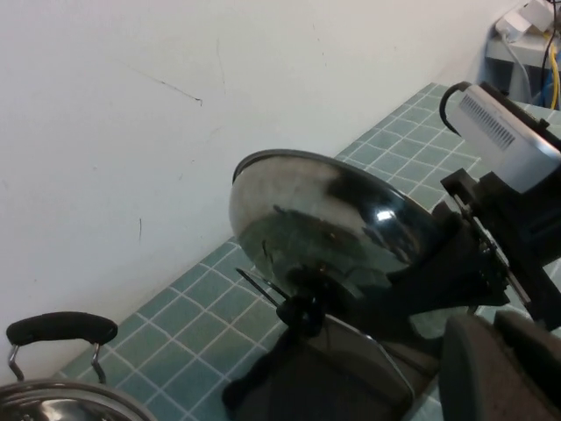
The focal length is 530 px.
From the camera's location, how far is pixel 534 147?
26.3 centimetres

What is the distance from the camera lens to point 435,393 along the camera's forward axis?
520 millimetres

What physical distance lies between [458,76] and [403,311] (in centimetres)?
85.6

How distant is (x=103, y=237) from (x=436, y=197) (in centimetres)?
46.0

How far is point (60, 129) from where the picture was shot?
0.473 m

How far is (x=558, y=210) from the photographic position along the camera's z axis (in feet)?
0.983

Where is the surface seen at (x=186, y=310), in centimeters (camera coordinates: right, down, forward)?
(-11.2, 11.3, 64.9)

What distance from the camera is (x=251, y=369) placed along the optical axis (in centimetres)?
57.1

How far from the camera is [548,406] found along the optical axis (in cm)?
7.6

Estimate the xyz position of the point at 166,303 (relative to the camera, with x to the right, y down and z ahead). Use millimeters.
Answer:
(-138, 107, 662)

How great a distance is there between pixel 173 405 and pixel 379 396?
0.687 feet

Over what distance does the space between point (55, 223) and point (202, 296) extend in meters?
0.215

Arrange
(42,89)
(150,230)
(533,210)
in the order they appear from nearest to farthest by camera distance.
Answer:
1. (533,210)
2. (42,89)
3. (150,230)

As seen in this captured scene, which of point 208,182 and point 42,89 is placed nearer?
point 42,89

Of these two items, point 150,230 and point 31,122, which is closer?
point 31,122

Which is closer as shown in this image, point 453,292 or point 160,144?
point 453,292

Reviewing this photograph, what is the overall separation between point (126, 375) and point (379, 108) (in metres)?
0.587

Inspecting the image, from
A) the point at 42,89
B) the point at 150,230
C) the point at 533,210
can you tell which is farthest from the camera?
the point at 150,230

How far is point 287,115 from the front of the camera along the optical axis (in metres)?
0.711

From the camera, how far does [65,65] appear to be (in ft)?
1.480

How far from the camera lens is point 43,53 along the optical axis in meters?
0.433

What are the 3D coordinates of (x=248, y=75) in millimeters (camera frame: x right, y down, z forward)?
(-34, -167, 625)

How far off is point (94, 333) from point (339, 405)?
0.246 m
